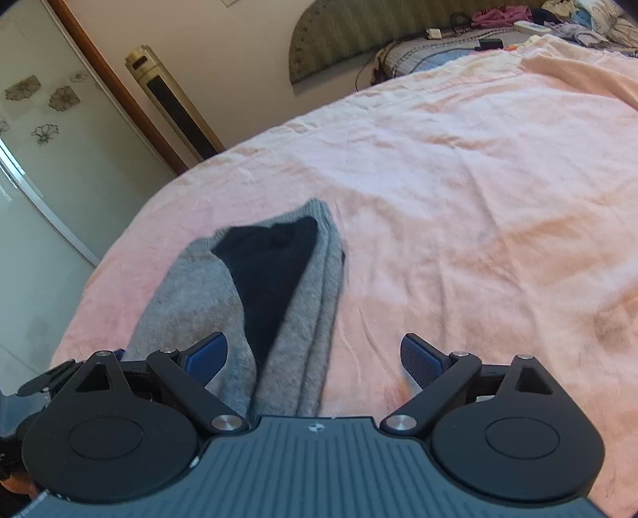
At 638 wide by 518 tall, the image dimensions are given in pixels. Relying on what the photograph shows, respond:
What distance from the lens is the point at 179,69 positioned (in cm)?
101.7

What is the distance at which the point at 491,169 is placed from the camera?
206mm

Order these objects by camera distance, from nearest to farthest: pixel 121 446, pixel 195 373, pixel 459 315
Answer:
pixel 121 446
pixel 195 373
pixel 459 315

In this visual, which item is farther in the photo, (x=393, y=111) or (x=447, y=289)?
(x=393, y=111)

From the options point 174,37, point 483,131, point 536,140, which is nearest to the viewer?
point 536,140

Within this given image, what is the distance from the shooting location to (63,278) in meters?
0.69

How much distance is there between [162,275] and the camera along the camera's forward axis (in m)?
0.38

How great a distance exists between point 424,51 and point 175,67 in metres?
1.05

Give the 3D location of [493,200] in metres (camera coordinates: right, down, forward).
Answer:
(0.130, -0.048, 0.186)

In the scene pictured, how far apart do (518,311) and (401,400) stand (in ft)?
0.26

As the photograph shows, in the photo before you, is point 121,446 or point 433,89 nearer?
point 121,446

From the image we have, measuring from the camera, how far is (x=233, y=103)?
1.16 meters

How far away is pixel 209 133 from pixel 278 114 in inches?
12.56

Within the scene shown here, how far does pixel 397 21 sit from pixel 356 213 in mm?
1141

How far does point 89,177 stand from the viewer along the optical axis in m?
0.89

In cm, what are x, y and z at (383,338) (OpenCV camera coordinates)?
(4.0, 4.2, 16.8)

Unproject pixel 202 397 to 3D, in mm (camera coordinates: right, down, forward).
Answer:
(-28, 33, 66)

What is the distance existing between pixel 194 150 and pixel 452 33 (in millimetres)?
1140

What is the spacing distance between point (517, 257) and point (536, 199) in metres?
0.06

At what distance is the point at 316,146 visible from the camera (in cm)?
40.3

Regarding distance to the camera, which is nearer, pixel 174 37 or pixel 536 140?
pixel 536 140

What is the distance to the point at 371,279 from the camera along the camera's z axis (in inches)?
7.94

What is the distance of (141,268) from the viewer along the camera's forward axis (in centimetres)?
43.8
